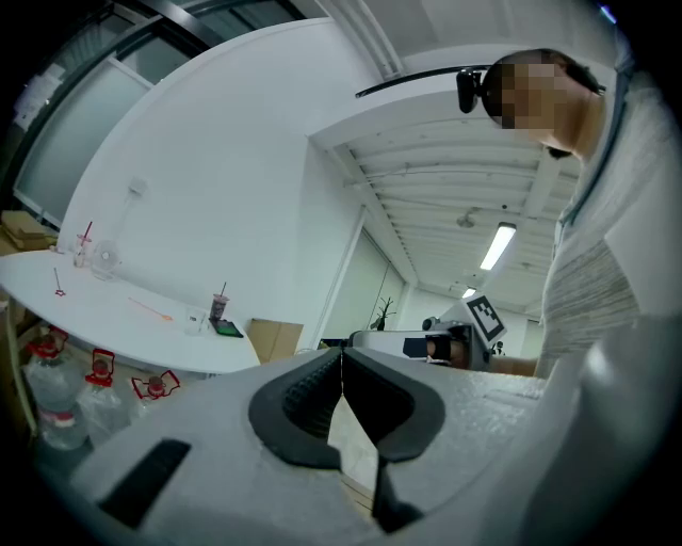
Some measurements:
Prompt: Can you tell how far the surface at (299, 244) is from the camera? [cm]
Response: Around 148.1 cm.

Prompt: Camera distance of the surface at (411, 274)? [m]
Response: Close to 4.447 m.

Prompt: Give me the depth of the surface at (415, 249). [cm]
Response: About 330.9 cm from the camera.

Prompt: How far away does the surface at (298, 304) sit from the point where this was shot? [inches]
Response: 62.9 in from the camera.

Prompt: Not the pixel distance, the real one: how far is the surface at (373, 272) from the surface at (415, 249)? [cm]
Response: Somewhere around 107.7 cm.

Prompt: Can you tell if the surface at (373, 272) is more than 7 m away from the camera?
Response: No

